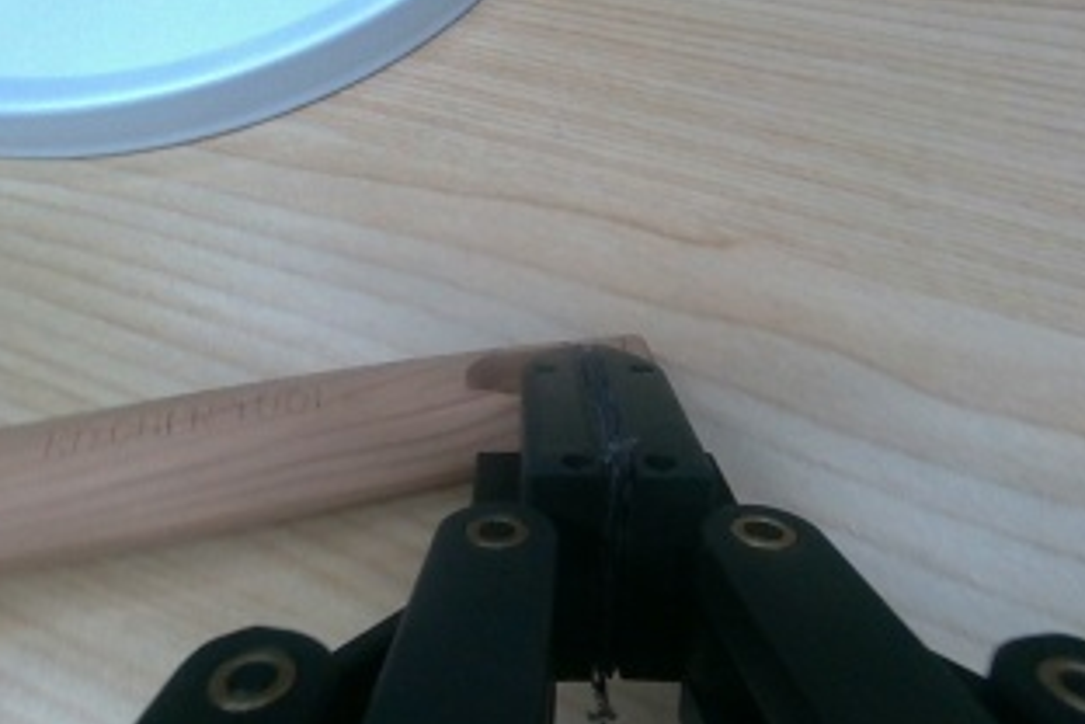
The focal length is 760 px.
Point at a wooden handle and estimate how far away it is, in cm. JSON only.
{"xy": [158, 461], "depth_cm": 11.0}
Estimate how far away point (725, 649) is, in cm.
6.8
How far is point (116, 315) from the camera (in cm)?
14.1
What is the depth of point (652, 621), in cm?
7.9
